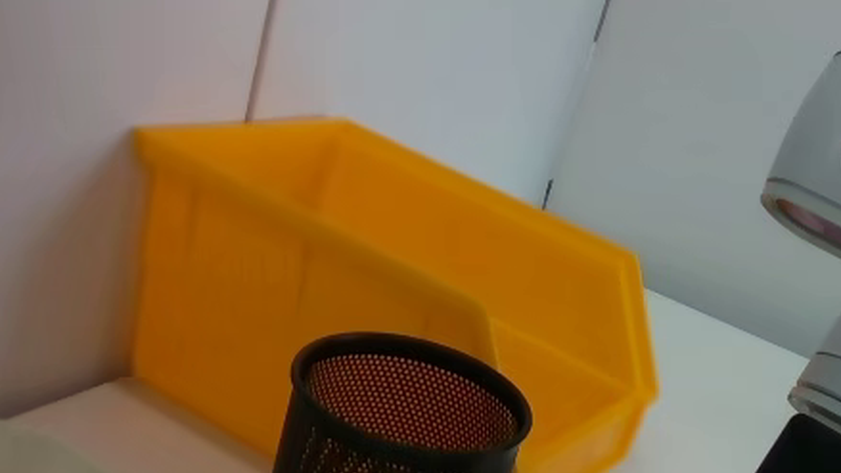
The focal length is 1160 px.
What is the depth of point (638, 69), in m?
0.882
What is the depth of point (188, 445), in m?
0.510
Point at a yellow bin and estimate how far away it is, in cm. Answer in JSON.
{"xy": [295, 232], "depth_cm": 46.9}
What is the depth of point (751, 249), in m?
0.892
